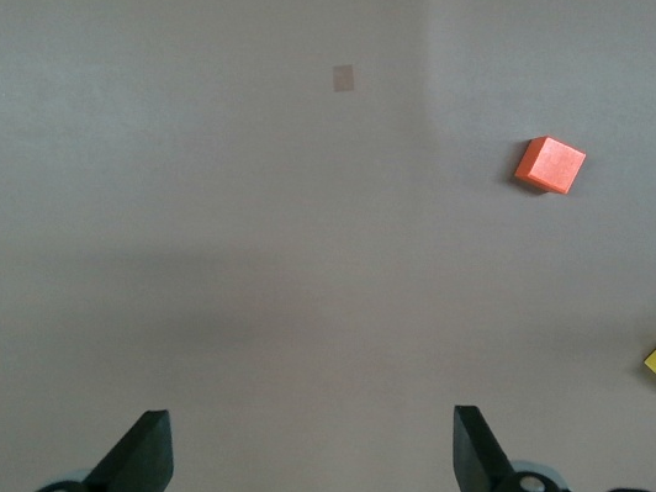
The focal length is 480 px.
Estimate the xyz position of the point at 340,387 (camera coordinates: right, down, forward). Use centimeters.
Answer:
(1.7, 18.2, 61.8)

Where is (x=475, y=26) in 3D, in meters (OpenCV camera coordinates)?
(0.171, -0.254, 0.539)

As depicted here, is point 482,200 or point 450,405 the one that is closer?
point 482,200

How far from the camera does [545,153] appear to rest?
1.682ft

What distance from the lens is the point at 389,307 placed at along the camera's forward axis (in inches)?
23.52

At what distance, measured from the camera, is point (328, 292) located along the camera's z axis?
0.60m

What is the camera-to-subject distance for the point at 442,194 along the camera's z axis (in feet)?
1.88

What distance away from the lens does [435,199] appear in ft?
1.88

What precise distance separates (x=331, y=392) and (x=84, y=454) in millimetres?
345

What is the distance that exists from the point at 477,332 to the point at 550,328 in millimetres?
91

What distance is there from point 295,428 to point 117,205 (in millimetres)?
364

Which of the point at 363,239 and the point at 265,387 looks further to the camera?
the point at 265,387

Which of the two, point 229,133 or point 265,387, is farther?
point 265,387

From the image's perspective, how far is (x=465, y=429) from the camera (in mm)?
142

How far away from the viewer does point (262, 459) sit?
0.64 meters

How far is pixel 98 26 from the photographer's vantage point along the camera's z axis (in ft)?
1.86

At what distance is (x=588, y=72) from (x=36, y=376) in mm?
790

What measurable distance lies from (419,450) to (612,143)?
1.485 feet

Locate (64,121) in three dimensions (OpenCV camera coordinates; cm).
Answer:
(-32.0, -15.2, 58.6)

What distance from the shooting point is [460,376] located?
0.61 meters

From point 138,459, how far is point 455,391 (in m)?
0.54
